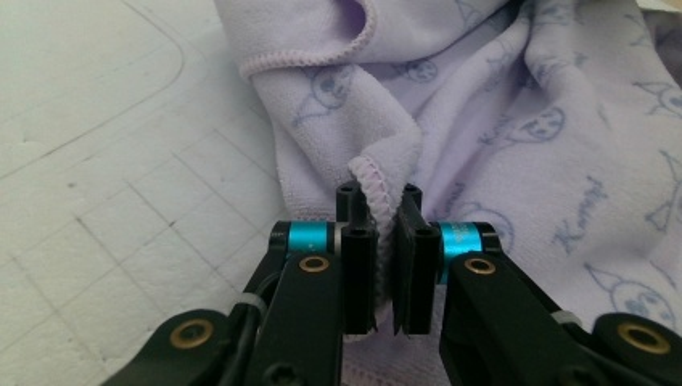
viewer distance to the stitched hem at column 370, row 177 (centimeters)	9.8
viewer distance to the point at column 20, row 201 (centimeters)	11.9
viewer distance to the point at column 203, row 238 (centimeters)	12.1
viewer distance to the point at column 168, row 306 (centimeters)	10.8
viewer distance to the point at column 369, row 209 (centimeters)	9.5
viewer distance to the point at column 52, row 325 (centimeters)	10.1
